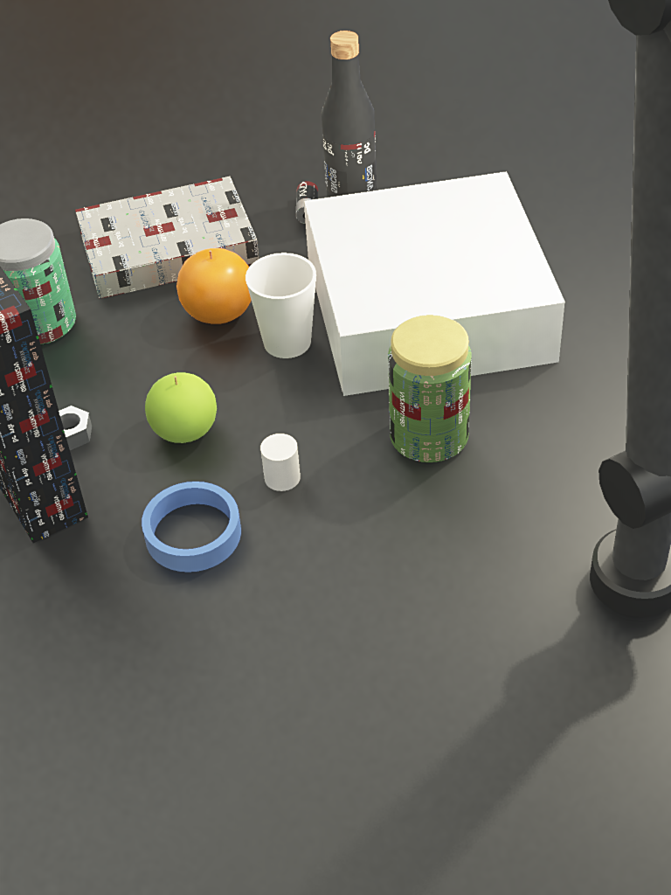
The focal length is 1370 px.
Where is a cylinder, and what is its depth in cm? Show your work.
Position in the image: (280, 461)
Edge pixels: (277, 434), (284, 490)
Size in the image = √((284 - 277)² + (490 - 434)²) = 56 px
Actual size ≈ 5.5 cm
Distance from the camera = focal length · actual size / size in the image = 1370 · 5.5 / 56 = 134.6 cm
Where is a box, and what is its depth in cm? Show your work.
Position in the image: (432, 269)
Edge pixels: (319, 299), (547, 263)
Size in the image = √((547 - 319)² + (299 - 263)²) = 231 px
Actual size ≈ 24.5 cm
Distance from the camera = focal length · actual size / size in the image = 1370 · 24.5 / 231 = 145.3 cm
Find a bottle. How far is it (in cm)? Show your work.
Position in the image: (348, 123)
Edge pixels: (345, 30), (350, 193)
Size in the image = √((350 - 345)² + (193 - 30)²) = 163 px
Actual size ≈ 18.8 cm
Distance from the camera = focal length · actual size / size in the image = 1370 · 18.8 / 163 = 158.0 cm
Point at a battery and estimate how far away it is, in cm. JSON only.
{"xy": [302, 195], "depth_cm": 162.8}
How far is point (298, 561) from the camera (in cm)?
128.1
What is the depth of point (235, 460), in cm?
137.3
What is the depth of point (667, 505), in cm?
111.7
